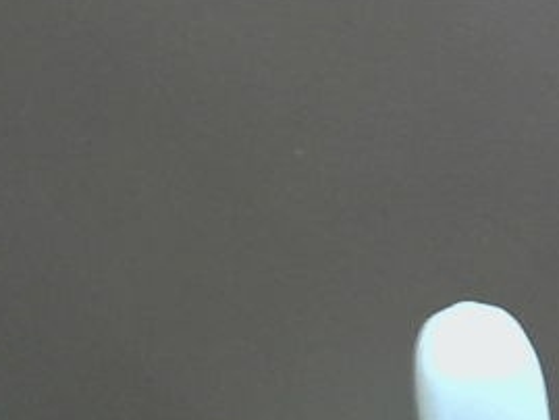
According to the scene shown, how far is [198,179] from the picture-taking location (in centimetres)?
25.0

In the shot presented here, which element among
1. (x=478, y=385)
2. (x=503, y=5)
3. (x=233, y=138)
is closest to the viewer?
(x=478, y=385)

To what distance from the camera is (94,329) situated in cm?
26.1

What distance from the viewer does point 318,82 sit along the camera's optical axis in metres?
0.239

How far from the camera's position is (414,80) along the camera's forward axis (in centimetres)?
23.1

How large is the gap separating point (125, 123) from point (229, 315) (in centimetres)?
5.6

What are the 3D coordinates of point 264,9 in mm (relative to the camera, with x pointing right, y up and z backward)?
(-4, 50, -242)

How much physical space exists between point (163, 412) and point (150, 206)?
53mm

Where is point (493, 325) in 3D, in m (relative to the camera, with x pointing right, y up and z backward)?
(0.028, -0.015, -0.127)

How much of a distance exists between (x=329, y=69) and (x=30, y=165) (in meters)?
0.085

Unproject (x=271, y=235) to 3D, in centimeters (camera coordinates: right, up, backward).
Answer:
(-0.2, -0.6, -24.4)

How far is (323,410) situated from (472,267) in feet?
0.171

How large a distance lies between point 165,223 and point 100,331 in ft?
0.110

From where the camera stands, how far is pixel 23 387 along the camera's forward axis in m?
0.268

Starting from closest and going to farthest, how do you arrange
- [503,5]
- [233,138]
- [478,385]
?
[478,385] → [503,5] → [233,138]

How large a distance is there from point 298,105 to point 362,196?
2.8cm

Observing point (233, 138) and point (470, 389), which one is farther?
point (233, 138)

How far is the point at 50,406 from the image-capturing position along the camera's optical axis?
26.6 centimetres

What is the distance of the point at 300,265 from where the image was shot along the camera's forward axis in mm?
242

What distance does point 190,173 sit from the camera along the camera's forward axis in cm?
25.1

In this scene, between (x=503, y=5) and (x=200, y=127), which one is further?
(x=200, y=127)

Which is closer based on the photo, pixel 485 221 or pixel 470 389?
pixel 470 389

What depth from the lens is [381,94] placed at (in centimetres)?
23.4
